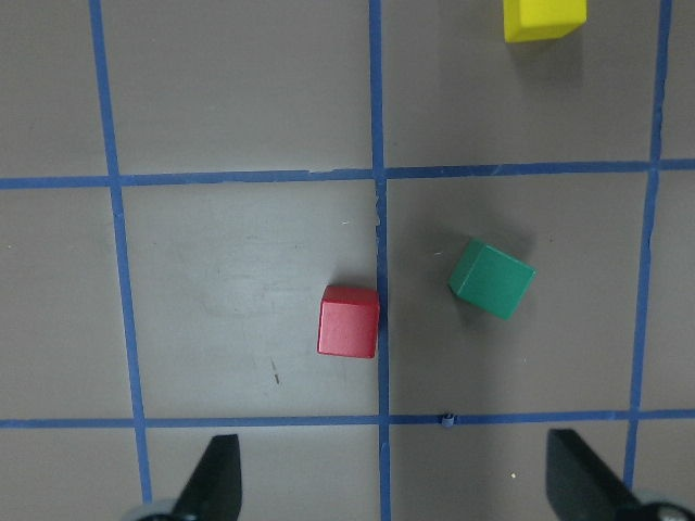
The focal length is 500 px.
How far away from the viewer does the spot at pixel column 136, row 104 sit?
~0.440m
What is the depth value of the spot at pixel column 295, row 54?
~0.430m
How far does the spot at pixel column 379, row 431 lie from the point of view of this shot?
~0.493m
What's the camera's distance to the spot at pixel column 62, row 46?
~0.432m
